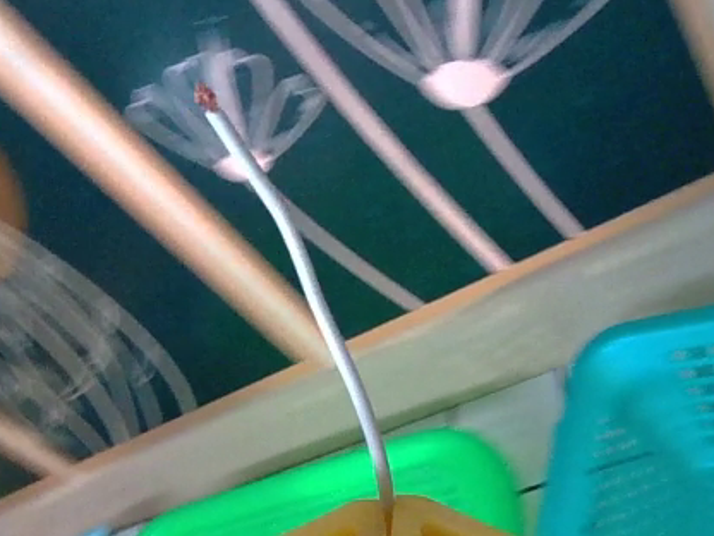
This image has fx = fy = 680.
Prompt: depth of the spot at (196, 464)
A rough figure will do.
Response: 67 centimeters

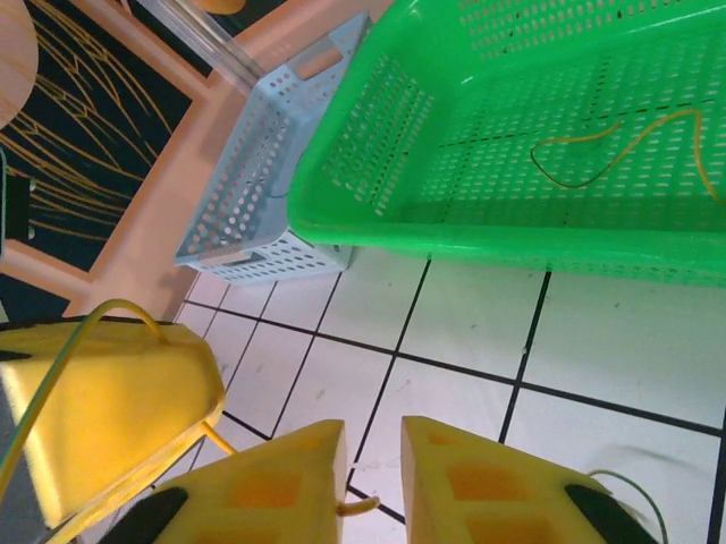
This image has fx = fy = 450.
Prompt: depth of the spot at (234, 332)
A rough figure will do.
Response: 51 centimeters

